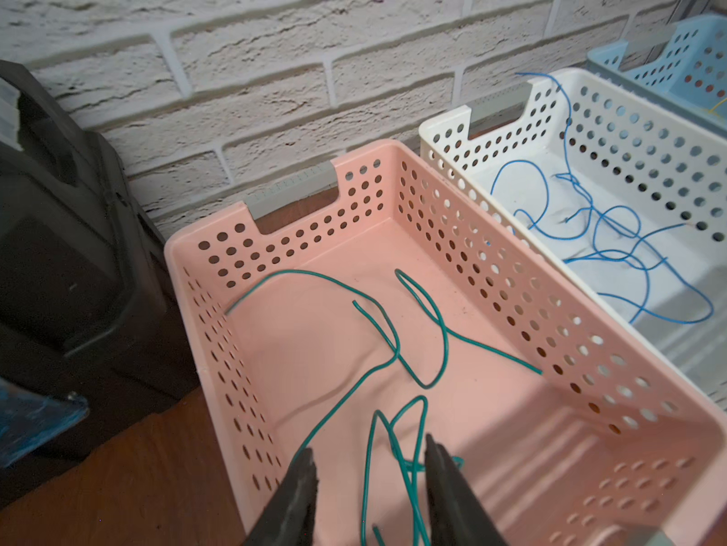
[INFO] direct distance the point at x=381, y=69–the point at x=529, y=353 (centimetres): 30.7
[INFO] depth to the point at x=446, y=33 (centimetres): 34.3
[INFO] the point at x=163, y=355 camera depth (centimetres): 20.9
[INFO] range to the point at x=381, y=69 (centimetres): 33.9
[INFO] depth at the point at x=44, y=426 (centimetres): 16.8
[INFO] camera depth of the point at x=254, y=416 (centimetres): 20.3
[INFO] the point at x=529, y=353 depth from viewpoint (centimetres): 23.1
